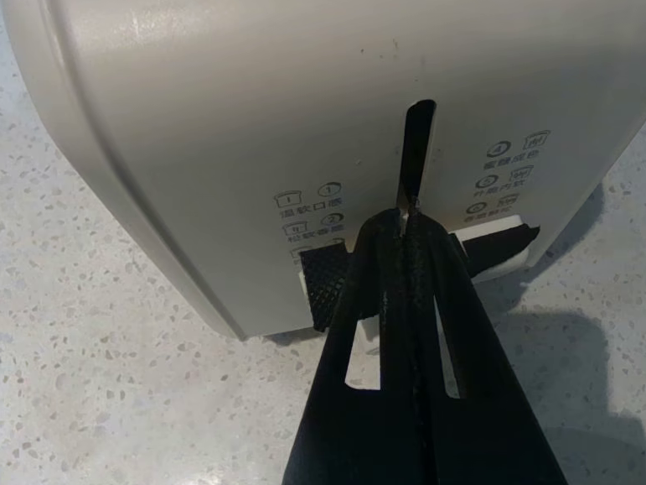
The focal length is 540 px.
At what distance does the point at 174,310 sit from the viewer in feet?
0.769

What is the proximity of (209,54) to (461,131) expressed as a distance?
0.155 feet

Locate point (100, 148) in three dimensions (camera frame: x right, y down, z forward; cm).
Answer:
(-3.7, -1.6, 9.2)

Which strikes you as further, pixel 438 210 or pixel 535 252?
pixel 535 252

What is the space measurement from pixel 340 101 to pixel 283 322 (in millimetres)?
100

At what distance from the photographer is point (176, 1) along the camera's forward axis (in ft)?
0.274

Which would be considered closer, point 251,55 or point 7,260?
point 251,55

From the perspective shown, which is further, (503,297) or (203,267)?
(503,297)

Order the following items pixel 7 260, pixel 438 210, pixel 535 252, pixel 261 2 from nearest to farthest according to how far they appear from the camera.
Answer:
pixel 261 2 → pixel 438 210 → pixel 535 252 → pixel 7 260

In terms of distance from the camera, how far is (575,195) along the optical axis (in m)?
0.136

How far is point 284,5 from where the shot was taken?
8.3 centimetres

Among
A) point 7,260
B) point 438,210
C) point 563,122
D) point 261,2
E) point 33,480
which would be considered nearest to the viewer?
point 261,2

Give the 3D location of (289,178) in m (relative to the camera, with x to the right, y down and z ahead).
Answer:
(-0.006, -0.012, 0.104)

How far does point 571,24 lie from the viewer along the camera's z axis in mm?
87

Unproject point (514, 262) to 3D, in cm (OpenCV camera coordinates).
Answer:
(6.0, 0.6, 16.4)

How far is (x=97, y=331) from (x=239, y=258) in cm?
13.3

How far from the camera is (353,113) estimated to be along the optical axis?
0.092 m

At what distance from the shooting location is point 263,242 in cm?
12.5

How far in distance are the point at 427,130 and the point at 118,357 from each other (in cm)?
18.1

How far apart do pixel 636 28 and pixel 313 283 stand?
0.273ft

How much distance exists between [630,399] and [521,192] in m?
0.145

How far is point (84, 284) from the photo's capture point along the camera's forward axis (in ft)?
0.786

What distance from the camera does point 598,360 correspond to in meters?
0.222
